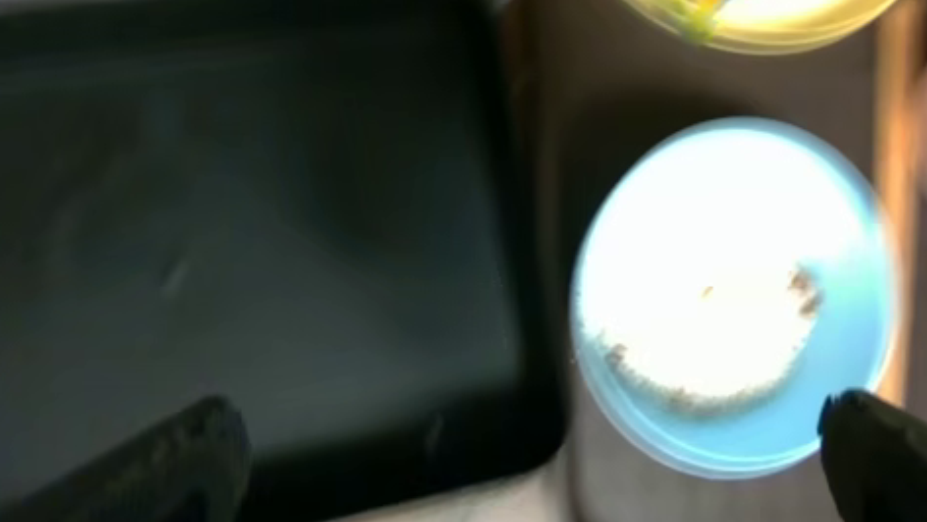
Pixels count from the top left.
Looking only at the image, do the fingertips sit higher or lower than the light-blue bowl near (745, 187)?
lower
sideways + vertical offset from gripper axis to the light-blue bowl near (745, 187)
right: 9.3cm and down: 4.3cm
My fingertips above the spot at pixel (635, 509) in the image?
yes
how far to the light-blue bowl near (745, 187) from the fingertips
20.5cm
